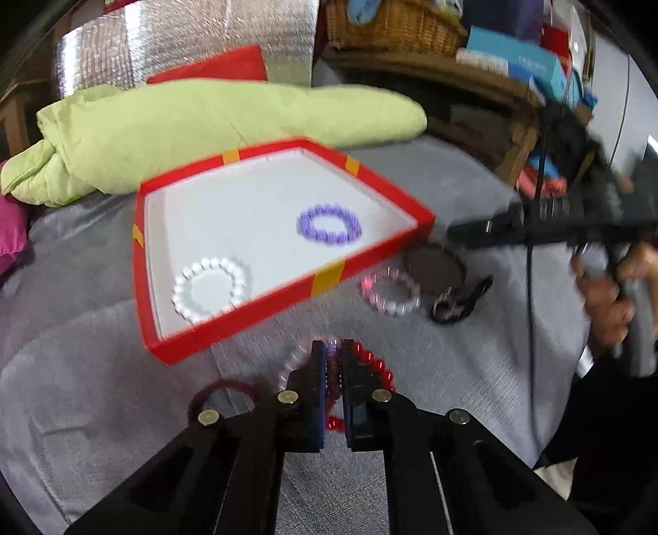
1. Which of pixel (321, 343) and pixel (162, 297) is at the greater distance from the camera?
pixel (162, 297)
2. Work out which of pixel (436, 128) and pixel (442, 225) is closer to the camera.
pixel (442, 225)
3. Tell me: pixel (319, 153) or pixel (152, 452), which is nearer the camera?
pixel (152, 452)
4. Camera-to-pixel (201, 281) range? Use centimeters. Leave out the unit.
19.1
5. dist pixel (152, 452) to pixel (162, 297)? Use centimeters. Leave out the unit.
12.4
6. Measure pixel (321, 343) to pixel (319, 153), straight line. Use centimeters. Leave out the unit.
32.0
7. How far is pixel (201, 281) away from pixel (436, 128)? Use centimeters. Leave out the unit.
90.6
